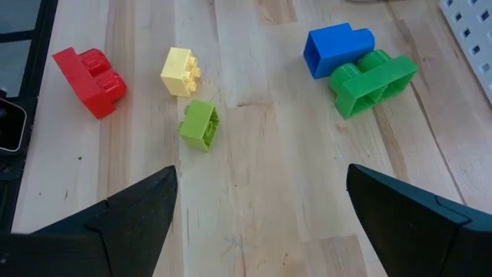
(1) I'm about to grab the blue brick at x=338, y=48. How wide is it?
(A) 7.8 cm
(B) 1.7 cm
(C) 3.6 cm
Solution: (C)
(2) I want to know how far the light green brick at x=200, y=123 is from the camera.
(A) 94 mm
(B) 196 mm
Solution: (B)
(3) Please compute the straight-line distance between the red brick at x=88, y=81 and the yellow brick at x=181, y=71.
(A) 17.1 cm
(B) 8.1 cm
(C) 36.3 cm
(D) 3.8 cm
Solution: (B)
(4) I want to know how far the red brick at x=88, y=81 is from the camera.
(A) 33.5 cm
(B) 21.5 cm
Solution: (B)
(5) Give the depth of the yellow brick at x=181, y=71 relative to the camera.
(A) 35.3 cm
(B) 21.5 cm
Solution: (B)
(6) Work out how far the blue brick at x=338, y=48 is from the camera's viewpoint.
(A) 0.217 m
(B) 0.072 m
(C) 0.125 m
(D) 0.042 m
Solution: (A)
